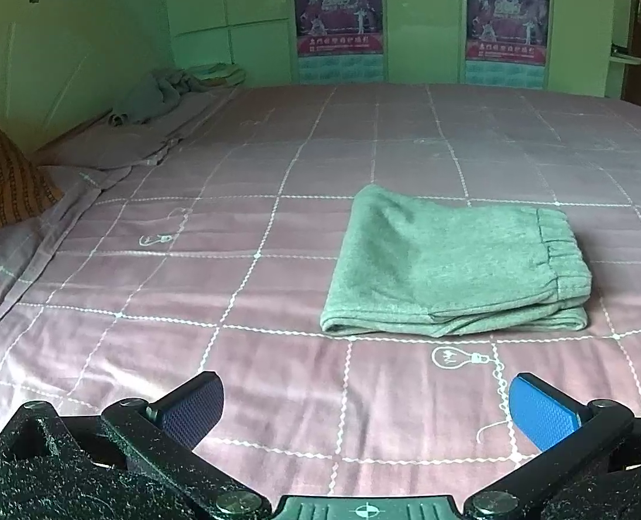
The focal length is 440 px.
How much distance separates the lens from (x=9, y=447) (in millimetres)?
70

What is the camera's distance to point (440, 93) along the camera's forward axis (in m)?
1.23

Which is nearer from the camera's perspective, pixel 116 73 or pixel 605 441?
pixel 605 441

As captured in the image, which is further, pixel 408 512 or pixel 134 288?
pixel 134 288

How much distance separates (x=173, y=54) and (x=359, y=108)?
1219 millimetres

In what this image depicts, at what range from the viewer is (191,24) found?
1.79 metres

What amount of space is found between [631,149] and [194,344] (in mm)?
1053

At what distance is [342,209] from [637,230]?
0.50m

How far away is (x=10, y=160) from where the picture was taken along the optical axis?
73.5 cm

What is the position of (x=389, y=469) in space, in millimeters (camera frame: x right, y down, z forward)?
(56, 181, 348)

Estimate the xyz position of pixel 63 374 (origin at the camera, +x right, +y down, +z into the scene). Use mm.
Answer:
(-323, 137, 470)

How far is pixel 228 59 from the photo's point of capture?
6.165 feet

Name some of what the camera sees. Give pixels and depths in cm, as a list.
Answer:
- crumpled grey cloth (156, 95): 124.1 cm
- pink checked bed cover (308, 158): 88.1 cm

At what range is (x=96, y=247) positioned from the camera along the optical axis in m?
0.70

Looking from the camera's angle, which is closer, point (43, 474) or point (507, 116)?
point (43, 474)

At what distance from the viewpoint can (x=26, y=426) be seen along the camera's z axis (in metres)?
0.08

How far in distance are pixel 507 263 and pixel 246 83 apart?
5.816 feet

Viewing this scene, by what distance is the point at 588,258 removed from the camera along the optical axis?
55.2 cm
